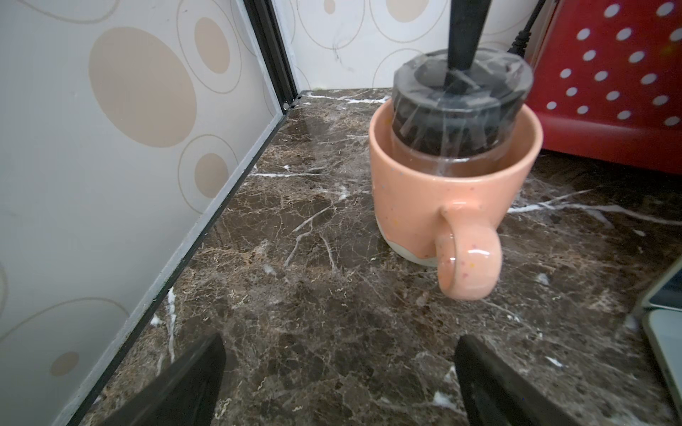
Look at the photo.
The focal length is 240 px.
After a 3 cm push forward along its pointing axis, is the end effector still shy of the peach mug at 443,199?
Yes.
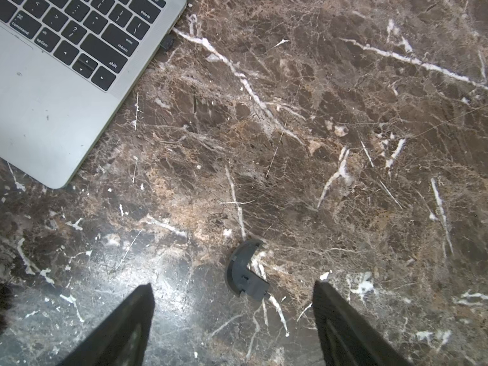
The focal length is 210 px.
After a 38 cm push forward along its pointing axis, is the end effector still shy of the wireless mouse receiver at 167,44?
No.
